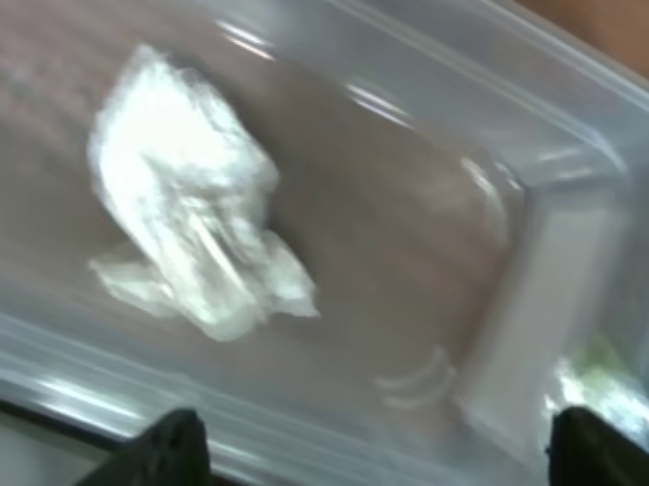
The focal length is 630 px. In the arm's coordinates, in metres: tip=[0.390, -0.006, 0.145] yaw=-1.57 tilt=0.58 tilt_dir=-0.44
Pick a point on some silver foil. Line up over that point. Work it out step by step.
Silver foil: pixel (185, 174)
Going straight down, the gripper lands at: (264, 328)
Error right in the picture ≈ -0.030 m
Error up in the picture ≈ 0.055 m
Picture right, in the arm's axes = (cos(yaw), sin(yaw)) = (cos(-1.57), sin(-1.57)) = (0.001, -1.000)
Picture up, in the arm's axes = (-sin(yaw), cos(yaw)) = (1.000, 0.001)
Move = error right × picture right + error up × picture up = -0.030 × (0.001, -1.000) + 0.055 × (1.000, 0.001) = (0.055, 0.030) m
Goal = tip + move = (0.390, -0.006) + (0.055, 0.030) = (0.445, 0.024) m
Length of the move = √(0.055² + 0.030²) = 0.063 m
Lined up before moving (within 0.02 m)? 0.063 ≥ 0.02, so no
